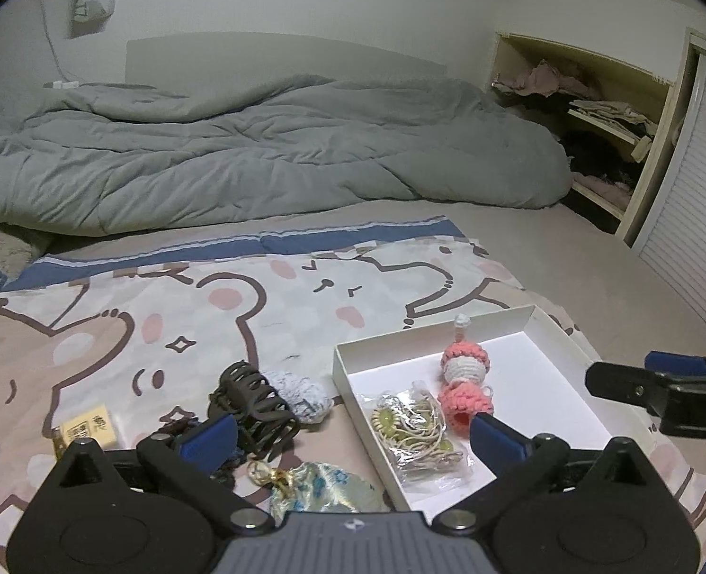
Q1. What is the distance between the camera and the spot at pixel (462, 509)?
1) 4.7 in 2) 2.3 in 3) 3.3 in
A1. 2) 2.3 in

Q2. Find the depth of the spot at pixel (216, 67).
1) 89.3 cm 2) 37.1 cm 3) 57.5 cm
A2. 1) 89.3 cm

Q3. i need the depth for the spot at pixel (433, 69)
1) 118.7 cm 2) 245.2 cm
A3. 1) 118.7 cm

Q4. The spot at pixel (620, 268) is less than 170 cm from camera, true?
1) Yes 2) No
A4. 1) Yes

